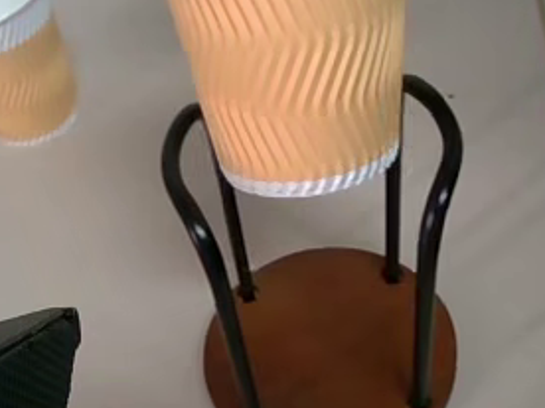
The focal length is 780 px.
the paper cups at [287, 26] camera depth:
7.7in.
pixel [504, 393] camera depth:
11.9in.
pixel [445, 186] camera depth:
8.9in.
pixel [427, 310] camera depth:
9.7in.
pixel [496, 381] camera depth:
12.0in.
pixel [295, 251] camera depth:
14.2in.
